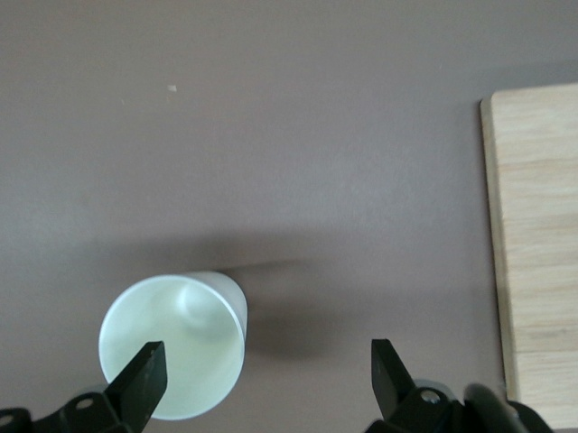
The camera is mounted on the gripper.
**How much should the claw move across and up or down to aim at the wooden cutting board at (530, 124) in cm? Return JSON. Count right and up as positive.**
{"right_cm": 18, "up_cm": 12}

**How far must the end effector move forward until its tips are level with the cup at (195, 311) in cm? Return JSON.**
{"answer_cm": 10}

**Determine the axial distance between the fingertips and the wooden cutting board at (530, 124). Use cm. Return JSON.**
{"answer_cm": 9}

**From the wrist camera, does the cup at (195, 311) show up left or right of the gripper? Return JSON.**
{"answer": "left"}

